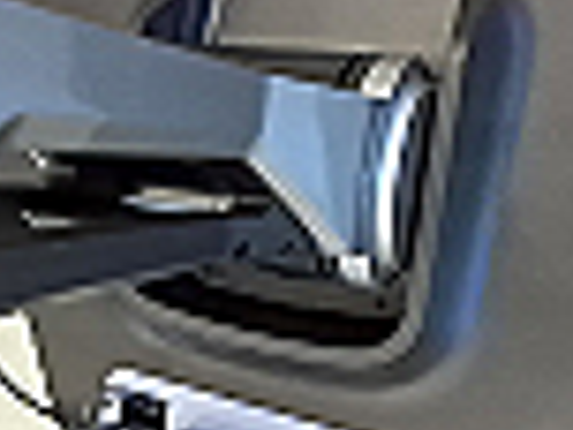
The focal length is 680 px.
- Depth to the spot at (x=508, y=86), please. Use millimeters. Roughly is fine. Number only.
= 357
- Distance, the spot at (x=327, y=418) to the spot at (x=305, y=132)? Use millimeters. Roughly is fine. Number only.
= 202
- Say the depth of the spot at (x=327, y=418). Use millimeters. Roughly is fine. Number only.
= 405
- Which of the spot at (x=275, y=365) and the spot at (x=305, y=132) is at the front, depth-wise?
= spot at (x=305, y=132)
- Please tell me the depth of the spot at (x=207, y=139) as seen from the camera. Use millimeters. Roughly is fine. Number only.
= 227
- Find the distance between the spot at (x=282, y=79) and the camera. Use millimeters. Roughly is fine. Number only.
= 264
